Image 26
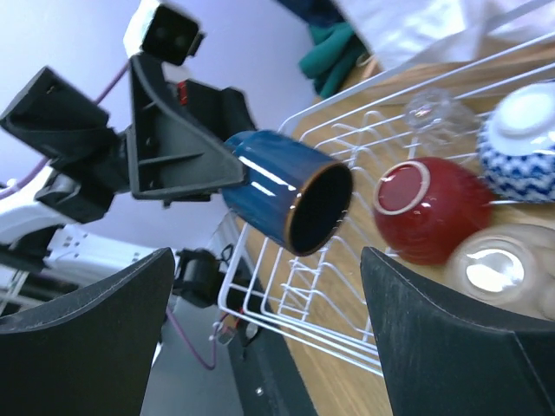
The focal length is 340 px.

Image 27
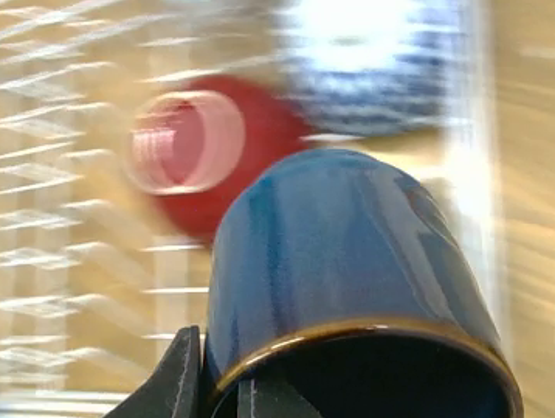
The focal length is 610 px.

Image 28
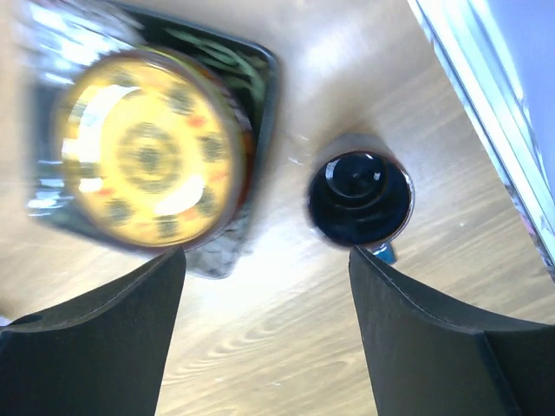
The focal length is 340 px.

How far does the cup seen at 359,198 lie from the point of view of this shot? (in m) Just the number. 0.262
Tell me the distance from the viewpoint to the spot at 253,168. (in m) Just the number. 0.261
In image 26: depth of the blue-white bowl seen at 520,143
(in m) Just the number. 0.274
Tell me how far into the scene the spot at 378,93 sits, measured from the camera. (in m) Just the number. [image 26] 0.523
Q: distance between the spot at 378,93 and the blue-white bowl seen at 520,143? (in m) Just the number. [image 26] 0.282
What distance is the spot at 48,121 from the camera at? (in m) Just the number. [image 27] 0.507
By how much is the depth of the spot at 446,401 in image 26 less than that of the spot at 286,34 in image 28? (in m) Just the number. 0.174
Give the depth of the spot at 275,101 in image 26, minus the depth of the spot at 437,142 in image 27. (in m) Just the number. 0.421
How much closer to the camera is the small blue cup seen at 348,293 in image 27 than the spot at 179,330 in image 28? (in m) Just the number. 0.247
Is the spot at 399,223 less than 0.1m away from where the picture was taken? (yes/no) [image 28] no
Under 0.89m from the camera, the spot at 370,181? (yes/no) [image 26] yes
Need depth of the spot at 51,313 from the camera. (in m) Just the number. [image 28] 0.080
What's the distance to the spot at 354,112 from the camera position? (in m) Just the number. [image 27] 0.349
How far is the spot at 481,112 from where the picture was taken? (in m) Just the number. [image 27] 0.365
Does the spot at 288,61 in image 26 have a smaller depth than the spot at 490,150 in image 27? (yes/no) no
